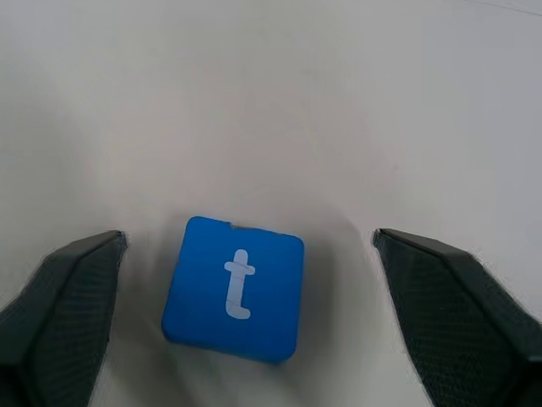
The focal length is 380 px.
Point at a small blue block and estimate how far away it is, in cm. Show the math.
Position in the image: (233, 302)
Opposite edges: (173, 275), (298, 303)
Apparent size = √((298 − 173)² + (303 − 275)²) = 128 px
Actual size ≈ 3.1 cm
Distance = focal length × actual size ÷ apparent size = 380 × 3.1 ÷ 128 = 9.2 cm
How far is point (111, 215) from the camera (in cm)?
10.9
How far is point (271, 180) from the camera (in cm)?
12.1
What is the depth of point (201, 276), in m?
0.092
